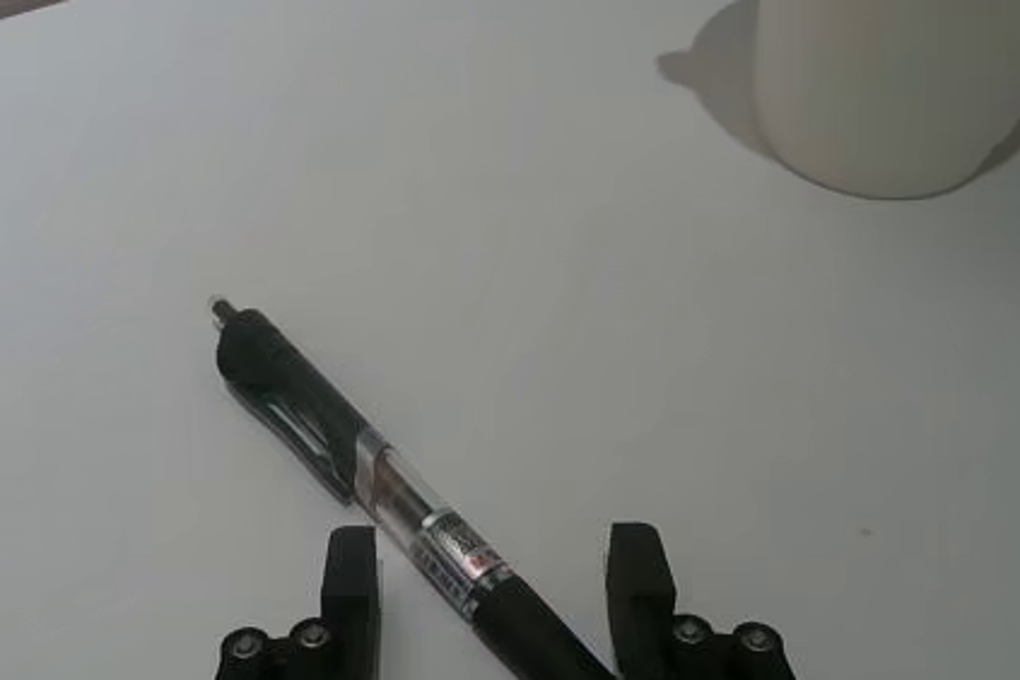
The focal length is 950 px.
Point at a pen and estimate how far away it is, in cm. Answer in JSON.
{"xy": [264, 370], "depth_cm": 20.0}
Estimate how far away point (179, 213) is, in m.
0.24
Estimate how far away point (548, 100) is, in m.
0.27
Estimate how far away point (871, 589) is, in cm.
17.4
